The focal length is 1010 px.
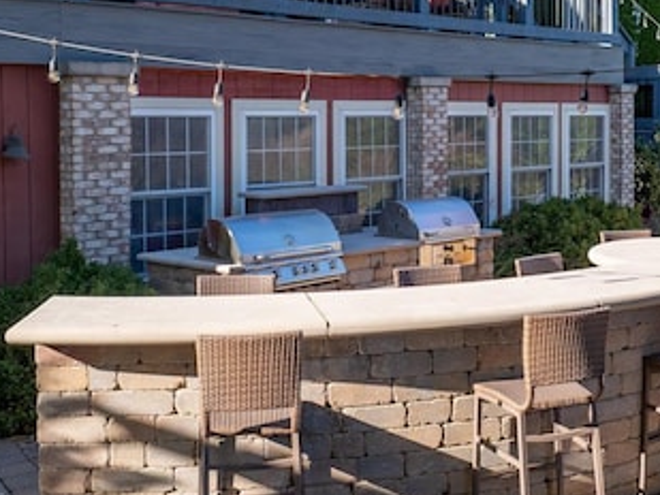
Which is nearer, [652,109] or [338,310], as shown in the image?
[338,310]

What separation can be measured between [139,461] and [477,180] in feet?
29.2

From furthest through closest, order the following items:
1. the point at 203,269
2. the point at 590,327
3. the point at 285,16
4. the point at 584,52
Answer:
the point at 584,52 → the point at 285,16 → the point at 203,269 → the point at 590,327

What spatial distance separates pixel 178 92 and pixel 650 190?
966 centimetres

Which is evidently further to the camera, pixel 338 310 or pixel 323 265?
pixel 323 265

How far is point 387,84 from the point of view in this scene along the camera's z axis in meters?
12.1

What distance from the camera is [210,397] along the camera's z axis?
4780 millimetres

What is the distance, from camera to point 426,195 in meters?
12.3

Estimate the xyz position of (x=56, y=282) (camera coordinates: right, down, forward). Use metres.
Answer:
(-2.12, 0.26, 7.96)

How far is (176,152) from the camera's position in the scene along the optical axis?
9938mm

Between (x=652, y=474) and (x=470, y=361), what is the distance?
1.56 metres

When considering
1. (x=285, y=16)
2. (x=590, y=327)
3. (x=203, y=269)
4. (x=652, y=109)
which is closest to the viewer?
(x=590, y=327)

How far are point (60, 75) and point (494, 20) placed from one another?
751 centimetres

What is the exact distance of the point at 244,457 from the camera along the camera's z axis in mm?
5285

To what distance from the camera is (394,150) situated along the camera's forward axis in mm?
12260

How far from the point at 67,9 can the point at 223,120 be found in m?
2.13

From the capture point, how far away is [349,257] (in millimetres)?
10282

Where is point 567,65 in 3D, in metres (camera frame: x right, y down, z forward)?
(3.41, -2.62, 14.24)

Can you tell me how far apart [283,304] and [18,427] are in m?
2.94

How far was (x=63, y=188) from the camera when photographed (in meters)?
8.87

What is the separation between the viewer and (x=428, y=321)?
5.18m

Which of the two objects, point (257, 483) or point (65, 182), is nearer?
point (257, 483)

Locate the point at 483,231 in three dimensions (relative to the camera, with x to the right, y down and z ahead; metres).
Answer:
(1.81, -0.19, 11.85)
